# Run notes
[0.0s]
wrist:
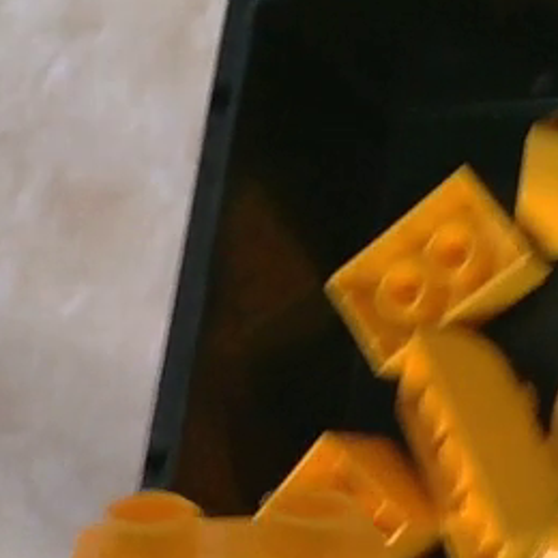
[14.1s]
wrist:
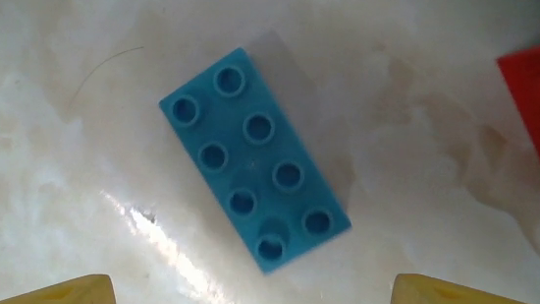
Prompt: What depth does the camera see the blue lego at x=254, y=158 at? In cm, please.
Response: 11.5 cm.

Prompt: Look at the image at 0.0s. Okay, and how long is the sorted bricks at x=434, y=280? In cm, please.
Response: 5.1 cm.

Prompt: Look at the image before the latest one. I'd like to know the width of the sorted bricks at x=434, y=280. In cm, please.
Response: 3.3 cm.

